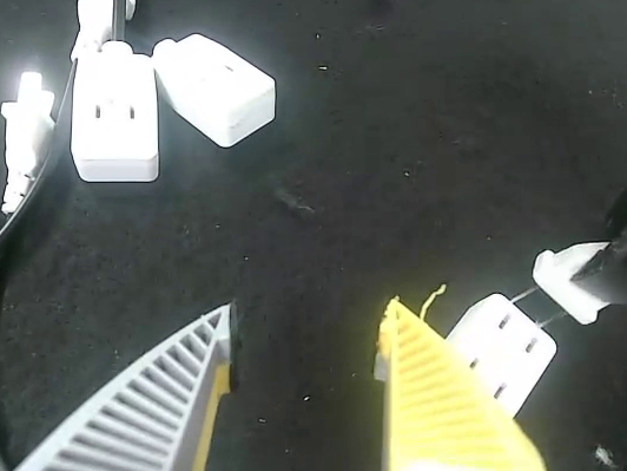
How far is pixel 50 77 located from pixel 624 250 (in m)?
0.228

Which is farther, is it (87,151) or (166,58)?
(166,58)

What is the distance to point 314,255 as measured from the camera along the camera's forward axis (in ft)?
0.706

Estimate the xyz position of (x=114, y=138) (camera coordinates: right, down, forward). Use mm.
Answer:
(-75, -37, 201)

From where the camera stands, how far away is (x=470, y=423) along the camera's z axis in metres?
0.091

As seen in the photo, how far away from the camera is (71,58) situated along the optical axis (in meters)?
0.240

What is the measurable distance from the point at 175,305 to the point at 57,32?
150 mm

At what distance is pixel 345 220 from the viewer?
22.7 cm

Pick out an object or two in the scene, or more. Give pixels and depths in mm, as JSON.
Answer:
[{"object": "prongs", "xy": [522, 295], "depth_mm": 225}]

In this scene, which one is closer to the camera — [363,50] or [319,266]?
[319,266]

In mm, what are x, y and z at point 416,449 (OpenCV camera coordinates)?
(16, 34, 85)

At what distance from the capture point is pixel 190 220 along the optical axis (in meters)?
0.212

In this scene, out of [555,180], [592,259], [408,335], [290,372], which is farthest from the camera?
[555,180]

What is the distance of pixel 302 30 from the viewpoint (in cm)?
28.1

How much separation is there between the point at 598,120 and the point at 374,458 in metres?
0.215

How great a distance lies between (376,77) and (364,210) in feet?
0.268

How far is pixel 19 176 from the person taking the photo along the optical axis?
0.197 metres

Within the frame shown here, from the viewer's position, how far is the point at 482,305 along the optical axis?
198mm
